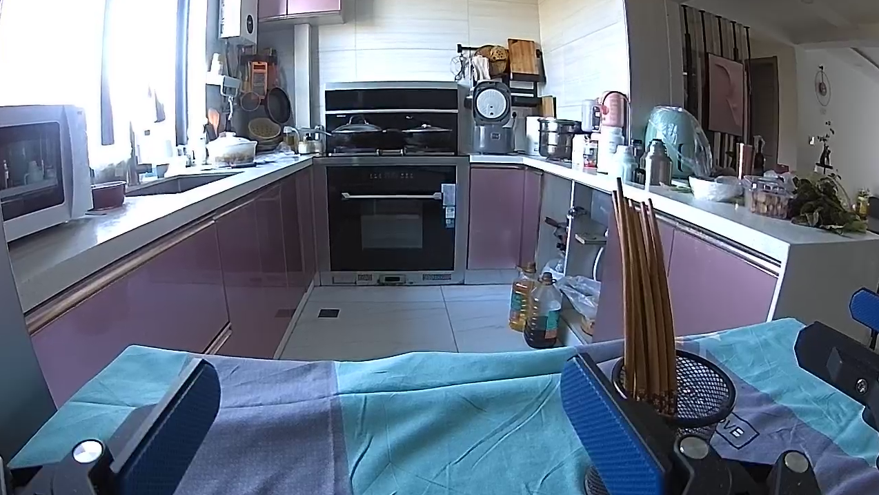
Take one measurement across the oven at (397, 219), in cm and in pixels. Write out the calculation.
True size ≈ 81.3 cm
Edge pixels: (327, 219), (467, 220)
Size in pixels = √((467 - 327)² + (220 - 219)²) = 140 px
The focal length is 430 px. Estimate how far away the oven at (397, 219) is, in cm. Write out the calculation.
Depth = focal length · true size / size in pixels = 430 · 81.3 / 140 = 249.7 cm
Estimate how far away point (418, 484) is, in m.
0.265
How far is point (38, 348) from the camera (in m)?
0.404
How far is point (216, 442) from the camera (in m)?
0.289
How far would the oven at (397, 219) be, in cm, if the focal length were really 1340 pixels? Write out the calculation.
Depth = focal length · true size / size in pixels = 1340 · 81.3 / 140 = 778.2 cm
